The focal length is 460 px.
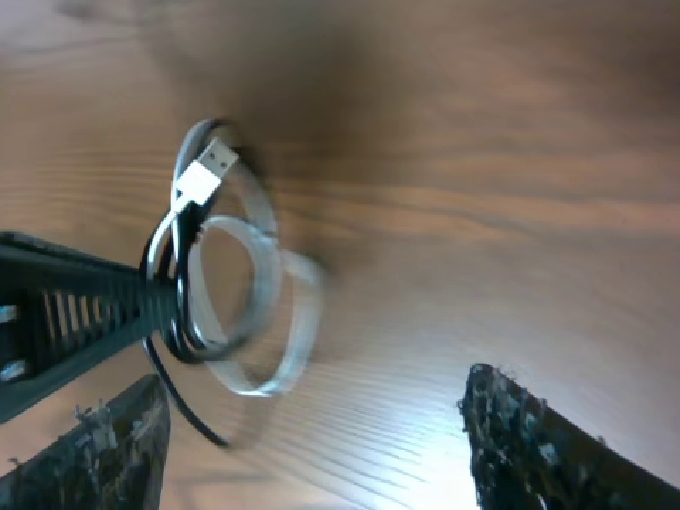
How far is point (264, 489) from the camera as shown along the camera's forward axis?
342 millimetres

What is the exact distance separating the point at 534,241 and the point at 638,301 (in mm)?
56

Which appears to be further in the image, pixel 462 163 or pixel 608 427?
pixel 462 163

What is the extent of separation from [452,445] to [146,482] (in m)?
0.23

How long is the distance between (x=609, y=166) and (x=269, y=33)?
0.26 m

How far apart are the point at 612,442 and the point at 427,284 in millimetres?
123

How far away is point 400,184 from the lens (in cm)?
30.3

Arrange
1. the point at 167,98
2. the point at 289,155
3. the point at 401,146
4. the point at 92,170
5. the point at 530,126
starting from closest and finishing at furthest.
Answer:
the point at 530,126 → the point at 401,146 → the point at 289,155 → the point at 167,98 → the point at 92,170

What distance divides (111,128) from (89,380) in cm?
26.3

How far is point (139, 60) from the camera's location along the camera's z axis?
442 mm

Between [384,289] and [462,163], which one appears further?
[384,289]

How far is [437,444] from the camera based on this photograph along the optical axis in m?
0.28

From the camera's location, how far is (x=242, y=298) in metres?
0.36

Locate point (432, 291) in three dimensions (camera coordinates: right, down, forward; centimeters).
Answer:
(5.6, 2.2, 28.9)

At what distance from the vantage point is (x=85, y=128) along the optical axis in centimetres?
48.1

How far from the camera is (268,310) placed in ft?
1.14

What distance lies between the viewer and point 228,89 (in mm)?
381

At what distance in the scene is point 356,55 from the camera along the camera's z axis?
32.3 centimetres

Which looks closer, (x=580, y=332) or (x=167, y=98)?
(x=580, y=332)

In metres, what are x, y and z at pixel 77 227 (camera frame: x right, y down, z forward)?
(-0.286, -0.030, 0.479)

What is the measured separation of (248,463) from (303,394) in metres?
0.08

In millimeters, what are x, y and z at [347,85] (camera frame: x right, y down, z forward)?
(5, -120, 325)

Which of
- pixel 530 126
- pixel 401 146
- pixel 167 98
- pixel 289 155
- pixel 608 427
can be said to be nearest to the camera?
pixel 608 427
